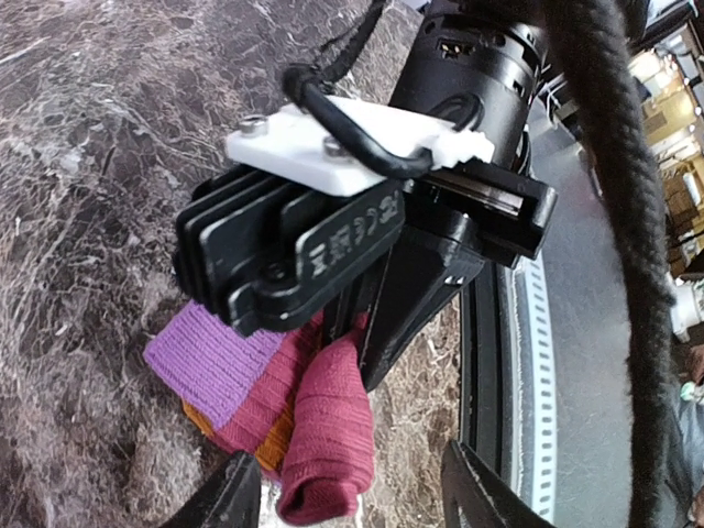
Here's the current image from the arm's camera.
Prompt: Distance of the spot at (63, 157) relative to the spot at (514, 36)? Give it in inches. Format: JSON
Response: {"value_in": 7.8}

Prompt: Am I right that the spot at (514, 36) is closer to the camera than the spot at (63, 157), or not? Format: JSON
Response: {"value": true}

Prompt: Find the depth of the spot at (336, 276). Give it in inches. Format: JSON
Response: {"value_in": 3.0}

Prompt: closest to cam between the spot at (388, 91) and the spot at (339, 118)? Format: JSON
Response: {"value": "spot at (339, 118)"}

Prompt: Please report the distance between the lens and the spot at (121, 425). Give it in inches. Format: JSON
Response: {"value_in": 4.7}

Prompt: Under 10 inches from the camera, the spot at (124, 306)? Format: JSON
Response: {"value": true}

